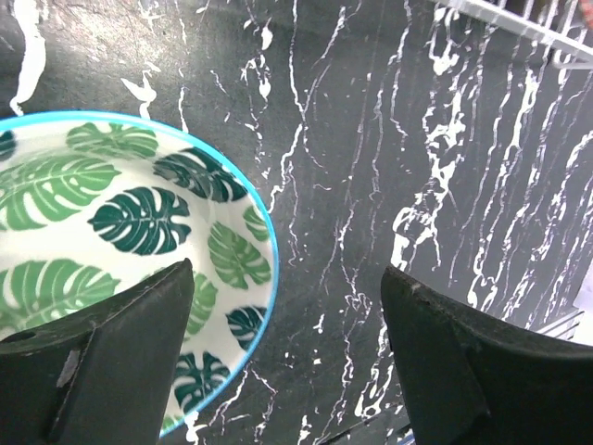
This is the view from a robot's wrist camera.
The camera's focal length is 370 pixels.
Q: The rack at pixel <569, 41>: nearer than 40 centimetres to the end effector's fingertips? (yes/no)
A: Yes.
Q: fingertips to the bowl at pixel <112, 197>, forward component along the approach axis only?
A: 1.7 centimetres.
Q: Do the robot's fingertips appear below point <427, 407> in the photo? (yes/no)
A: No.
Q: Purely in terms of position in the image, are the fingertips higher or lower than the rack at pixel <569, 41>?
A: Lower.
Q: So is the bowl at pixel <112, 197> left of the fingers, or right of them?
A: Left.
